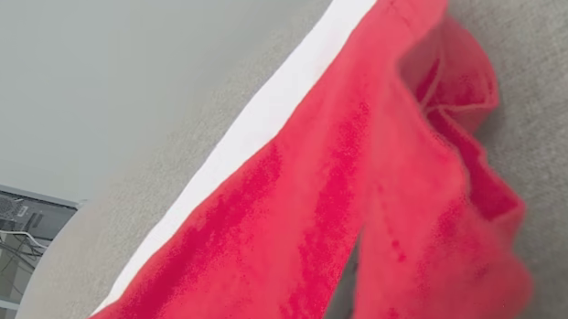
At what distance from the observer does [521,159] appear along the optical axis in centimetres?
10.8

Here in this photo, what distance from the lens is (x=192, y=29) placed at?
0.609 metres

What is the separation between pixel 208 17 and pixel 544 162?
1.779ft

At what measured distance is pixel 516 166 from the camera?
108mm

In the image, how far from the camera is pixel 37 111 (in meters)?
0.769

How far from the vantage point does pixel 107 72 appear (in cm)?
68.5

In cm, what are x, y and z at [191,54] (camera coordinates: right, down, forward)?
(-12.2, -14.3, 64.9)

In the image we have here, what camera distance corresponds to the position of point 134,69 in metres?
0.684

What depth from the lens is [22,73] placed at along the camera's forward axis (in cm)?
70.1

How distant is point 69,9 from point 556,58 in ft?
1.992

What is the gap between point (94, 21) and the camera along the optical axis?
24.09 inches

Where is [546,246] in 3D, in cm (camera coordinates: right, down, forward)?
(5.9, 2.1, 9.4)

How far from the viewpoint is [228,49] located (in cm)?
63.2

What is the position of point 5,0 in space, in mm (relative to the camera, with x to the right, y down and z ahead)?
(-318, -188, 594)
